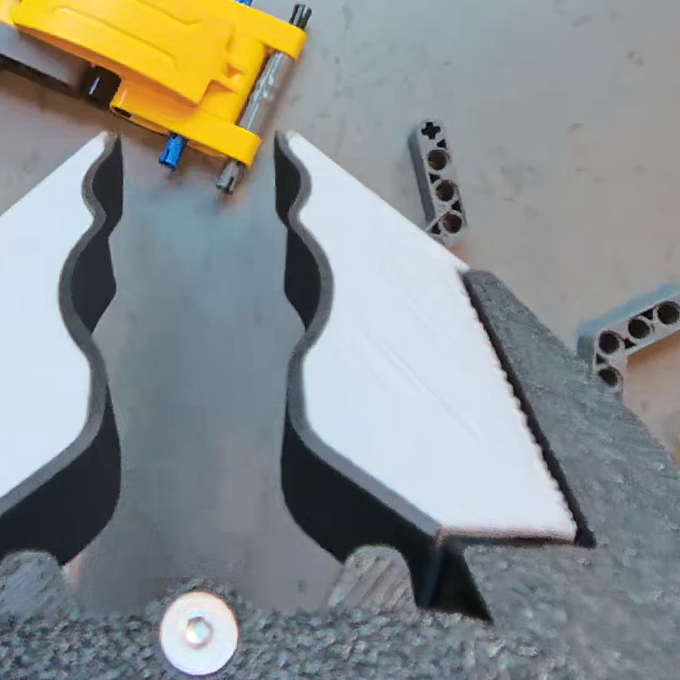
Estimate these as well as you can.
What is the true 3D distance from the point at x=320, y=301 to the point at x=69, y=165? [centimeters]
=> About 5.4 cm, straight-line.
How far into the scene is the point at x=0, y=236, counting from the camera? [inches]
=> It's roughly 3.7 in from the lens.
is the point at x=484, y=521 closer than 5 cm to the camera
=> no
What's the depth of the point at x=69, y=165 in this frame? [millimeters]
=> About 110 mm from the camera.
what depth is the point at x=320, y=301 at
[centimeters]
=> It's 9.7 cm away.
